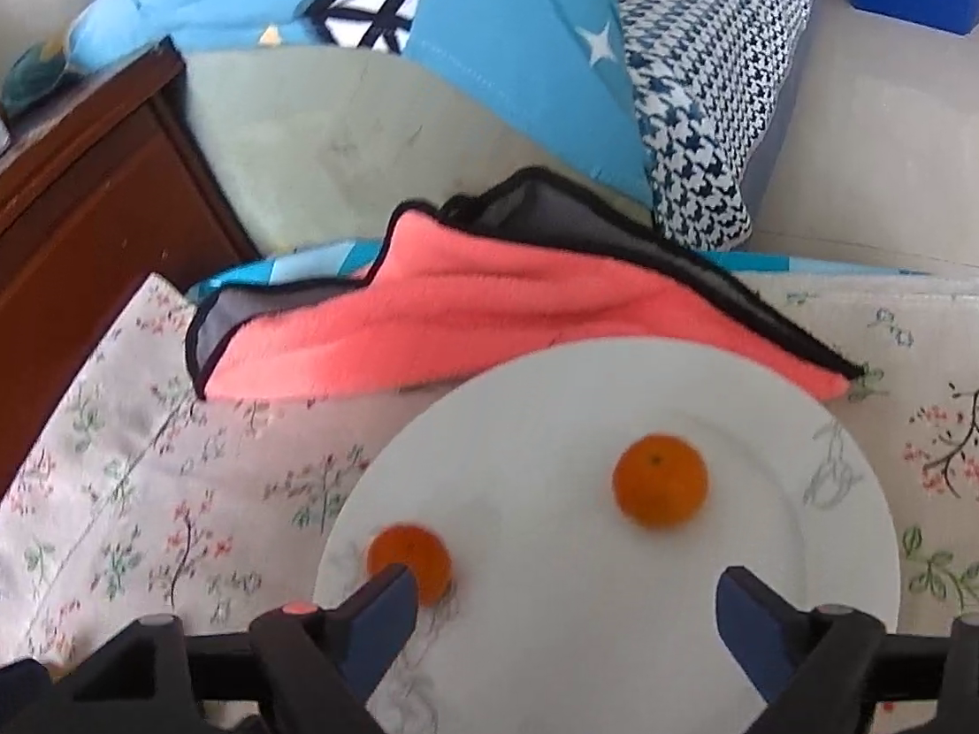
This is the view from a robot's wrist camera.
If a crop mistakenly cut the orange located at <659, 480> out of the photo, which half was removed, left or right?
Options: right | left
right
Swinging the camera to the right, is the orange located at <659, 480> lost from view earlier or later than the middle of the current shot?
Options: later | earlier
later
